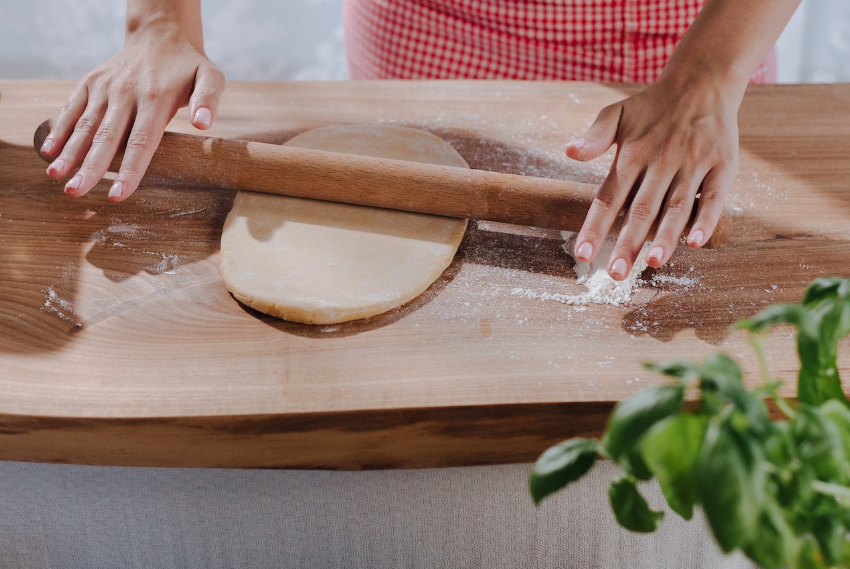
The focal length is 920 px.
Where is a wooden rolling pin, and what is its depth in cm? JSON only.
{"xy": [375, 182], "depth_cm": 77.8}
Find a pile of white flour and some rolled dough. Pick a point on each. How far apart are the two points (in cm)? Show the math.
Pile of white flour: pixel (595, 277), depth ~ 76.0 cm
Rolled dough: pixel (339, 239), depth ~ 77.0 cm
Gap across the image ~ 21.4 cm
Depth gap = 77.0 - 76.0 = 1.0 cm
Distance = sqrt(gap across the image**2 + depth gap**2) = sqrt(21.4**2 + 1.0**2) = 21.4 cm
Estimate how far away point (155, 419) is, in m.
0.648
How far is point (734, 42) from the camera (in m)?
0.817
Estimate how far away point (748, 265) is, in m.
0.784
